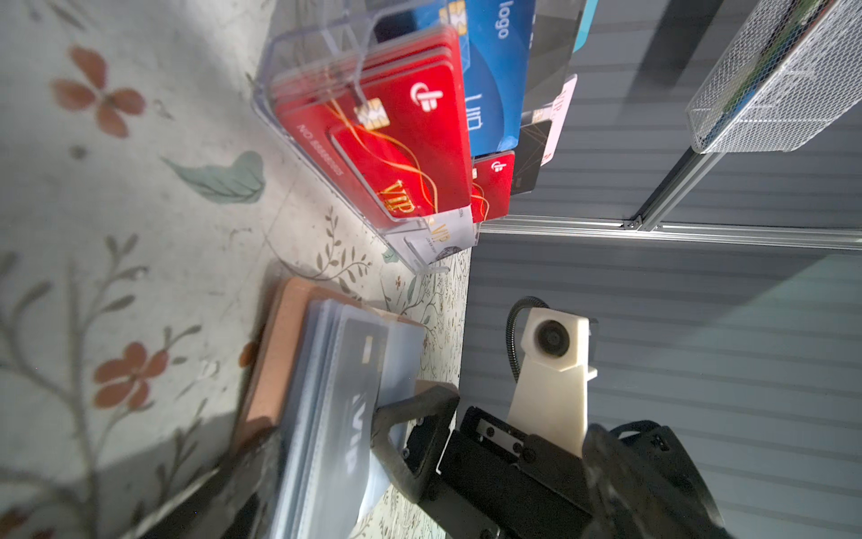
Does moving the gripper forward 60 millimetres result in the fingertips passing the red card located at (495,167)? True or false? false
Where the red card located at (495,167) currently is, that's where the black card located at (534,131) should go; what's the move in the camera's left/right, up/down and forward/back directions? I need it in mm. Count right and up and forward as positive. (-26, -23, -5)
